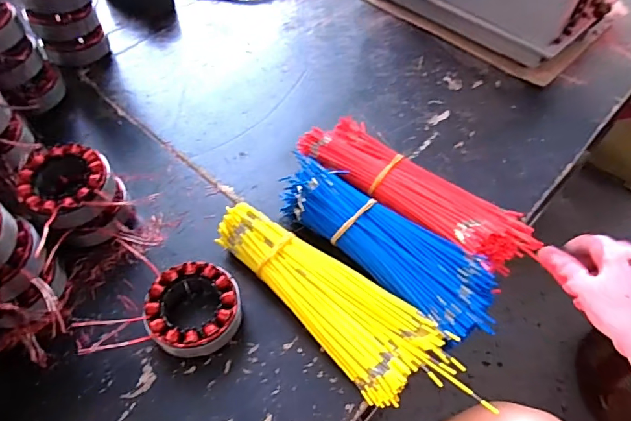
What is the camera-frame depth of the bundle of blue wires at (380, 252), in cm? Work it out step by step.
Edges: (283, 179), (493, 331)
Physical size across the line of sight ≈ 27.2 cm
Size in the image = sqrt((493 - 283)^2 + (331 - 179)^2) = 259 px
Focal length ≈ 450 px
Depth = focal length * physical size / size in the image = 450 * 27.2 / 259 = 47.3 cm
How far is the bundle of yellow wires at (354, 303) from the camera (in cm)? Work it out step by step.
Edges: (227, 209), (497, 412)
Physical size across the line of sight ≈ 32.8 cm
Size in the image = sqrt((497 - 227)^2 + (412 - 209)^2) = 338 px
Depth = focal length * physical size / size in the image = 450 * 32.8 / 338 = 43.7 cm
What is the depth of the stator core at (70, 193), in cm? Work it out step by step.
Edges: (15, 186), (114, 186)
Physical size across the line of sight ≈ 10.2 cm
Size in the image = 114 - 15 = 99 px
Depth = focal length * physical size / size in the image = 450 * 10.2 / 99 = 46.4 cm
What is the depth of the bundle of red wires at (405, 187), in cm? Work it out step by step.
Edges: (317, 128), (527, 255)
Physical size across the line of sight ≈ 27.3 cm
Size in the image = sqrt((527 - 317)^2 + (255 - 128)^2) = 245 px
Depth = focal length * physical size / size in the image = 450 * 27.3 / 245 = 50.1 cm
